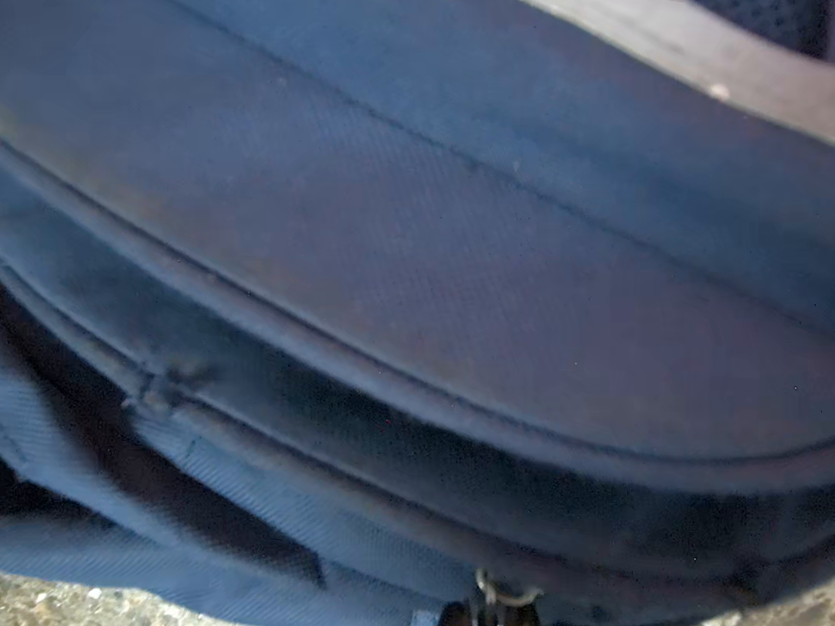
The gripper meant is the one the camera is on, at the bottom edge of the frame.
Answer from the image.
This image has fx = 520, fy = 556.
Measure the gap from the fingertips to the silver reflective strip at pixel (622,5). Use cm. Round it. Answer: My estimate: 10 centimetres.
